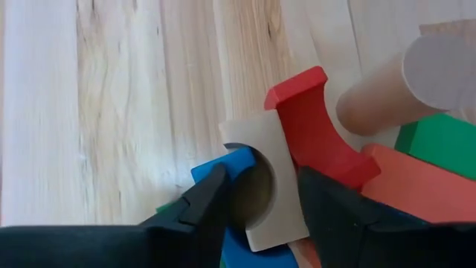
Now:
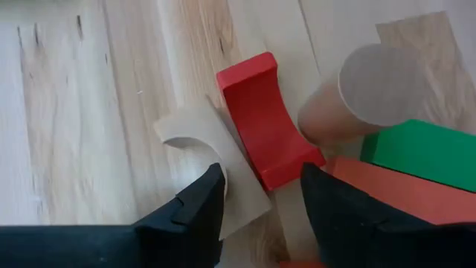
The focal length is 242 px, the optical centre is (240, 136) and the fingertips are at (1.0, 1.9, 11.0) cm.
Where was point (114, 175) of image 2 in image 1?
[155, 142]
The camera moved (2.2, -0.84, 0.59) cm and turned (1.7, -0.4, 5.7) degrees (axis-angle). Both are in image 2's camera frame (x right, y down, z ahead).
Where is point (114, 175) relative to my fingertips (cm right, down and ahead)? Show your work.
Match in image 1: (155, 142)
Lens distortion: small
Without the rotation = (155, 142) rotated by (-1.7, 0.4, -5.7) degrees = (158, 157)
Shift in x = 158 - 114 = 44 px
Pixels from centre = 158 - 240 = -82 px
Depth = (focal length * move right - pixels from centre * move ahead) / shift = (242 * 2.2 - (-82) * 0.59) / 44 = (532.4 - (-48.38)) / 44 = 580.78 / 44 = 13.2 cm
Right of the camera = (x - centre x) * depth / focal length = (114 - 240) * 13.2 / 242 = -6.9 cm
Down from the camera = (y - centre y) * depth / focal length = (175 - 136) * 13.2 / 242 = 2.1 cm
From the fingertips = (right, down, depth) - fingertips = (-6.9, 2.1, 13.2) - (1.0, 1.9, 11.0) = (-7.9, 0.2, 2.2) cm
Is that point where the fingertips would close? no
